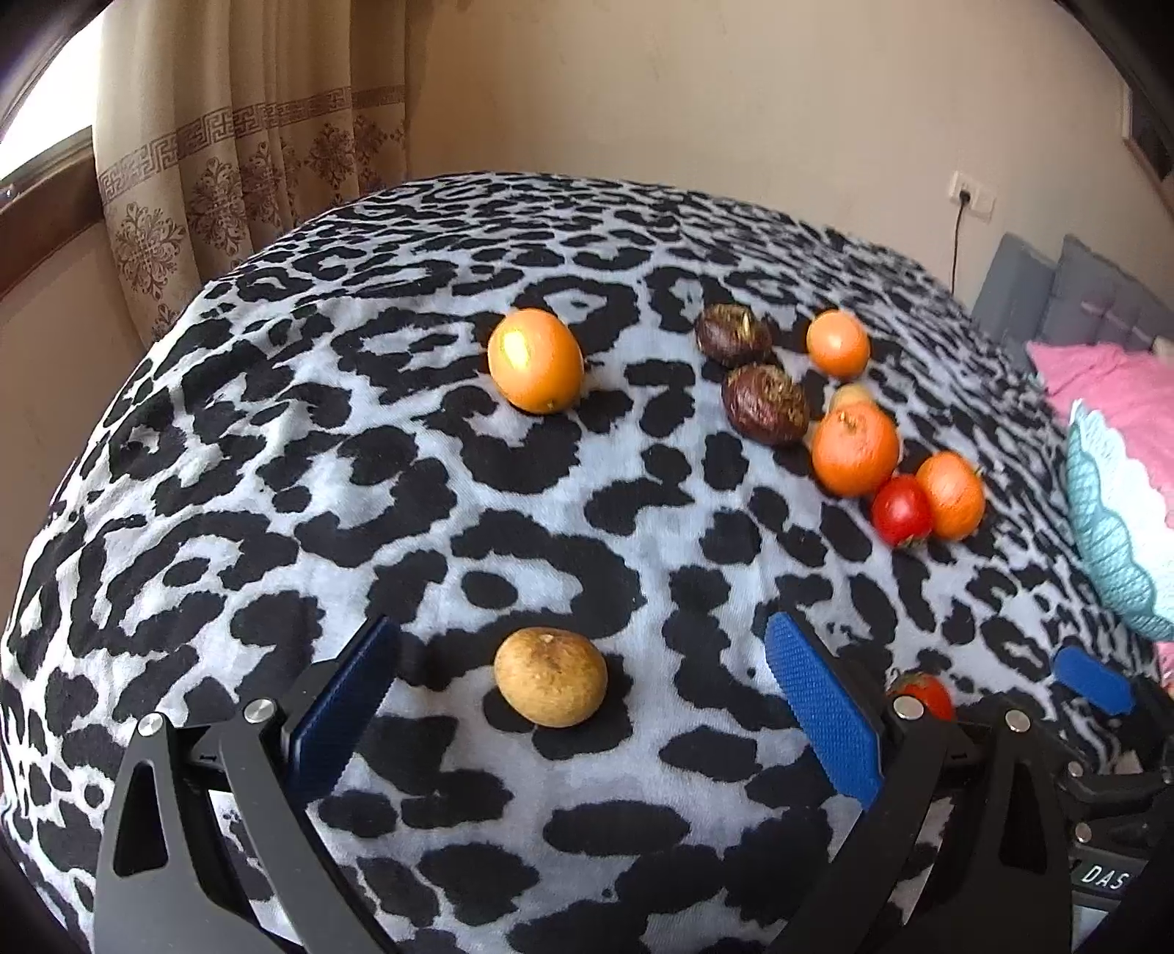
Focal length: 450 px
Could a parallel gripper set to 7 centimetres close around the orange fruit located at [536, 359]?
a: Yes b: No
a
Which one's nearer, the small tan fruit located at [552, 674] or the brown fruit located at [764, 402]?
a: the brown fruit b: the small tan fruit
b
